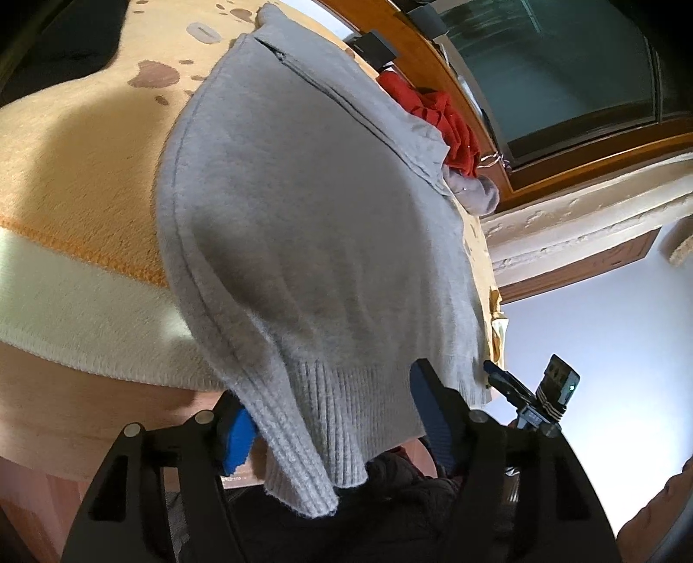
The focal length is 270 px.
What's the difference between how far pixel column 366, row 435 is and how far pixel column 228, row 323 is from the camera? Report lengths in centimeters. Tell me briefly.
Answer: Pixel column 366, row 435 sits 5.6 cm further back.
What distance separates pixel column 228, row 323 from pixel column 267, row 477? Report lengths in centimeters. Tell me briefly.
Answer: That's roughly 7.7 cm.
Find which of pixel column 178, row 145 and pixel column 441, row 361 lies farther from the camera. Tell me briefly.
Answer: Pixel column 441, row 361 is the more distant one.
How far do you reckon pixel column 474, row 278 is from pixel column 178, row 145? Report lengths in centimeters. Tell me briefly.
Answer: Estimated: 51.6 cm.
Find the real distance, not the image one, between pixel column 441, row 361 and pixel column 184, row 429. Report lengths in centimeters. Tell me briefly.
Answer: My estimate is 25.7 cm.
